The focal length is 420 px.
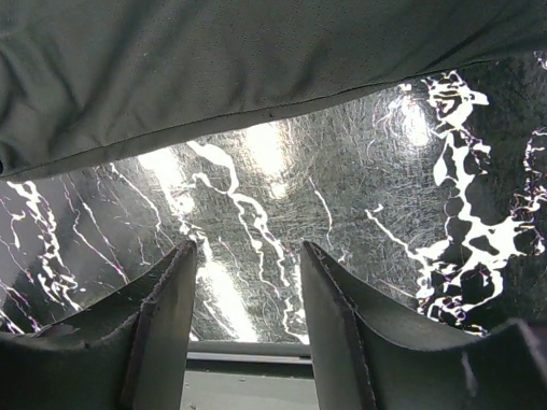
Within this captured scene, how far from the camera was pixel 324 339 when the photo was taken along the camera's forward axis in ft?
0.348

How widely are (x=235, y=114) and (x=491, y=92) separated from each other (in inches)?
5.07

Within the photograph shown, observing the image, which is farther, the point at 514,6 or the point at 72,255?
the point at 72,255

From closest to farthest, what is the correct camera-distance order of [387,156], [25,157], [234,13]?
[234,13], [387,156], [25,157]

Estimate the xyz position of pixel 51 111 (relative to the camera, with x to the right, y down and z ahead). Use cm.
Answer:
(-14.6, -6.1, 26.7)

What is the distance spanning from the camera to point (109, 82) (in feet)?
0.800

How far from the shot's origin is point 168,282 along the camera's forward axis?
4.02 inches

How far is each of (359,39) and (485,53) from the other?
56mm

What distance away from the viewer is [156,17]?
0.710 ft

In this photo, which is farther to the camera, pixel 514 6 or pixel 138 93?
pixel 138 93

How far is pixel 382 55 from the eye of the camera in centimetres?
19.8

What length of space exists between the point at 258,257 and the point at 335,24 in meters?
0.162

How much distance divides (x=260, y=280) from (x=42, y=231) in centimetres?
19.0

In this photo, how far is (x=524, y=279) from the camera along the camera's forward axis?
0.825ft

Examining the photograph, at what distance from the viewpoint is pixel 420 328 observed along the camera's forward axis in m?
0.075

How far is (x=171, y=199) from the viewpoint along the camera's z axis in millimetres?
286

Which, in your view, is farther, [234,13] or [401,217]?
[401,217]

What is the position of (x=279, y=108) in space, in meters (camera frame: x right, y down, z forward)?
(0.003, -0.052, 0.227)

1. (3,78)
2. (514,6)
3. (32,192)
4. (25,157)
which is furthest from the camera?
(32,192)

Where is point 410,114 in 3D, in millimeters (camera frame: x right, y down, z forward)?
(68, -45, 213)

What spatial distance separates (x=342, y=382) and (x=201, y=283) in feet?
0.833

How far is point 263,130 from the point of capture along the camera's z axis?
239 mm

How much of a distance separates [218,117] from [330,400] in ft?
0.577
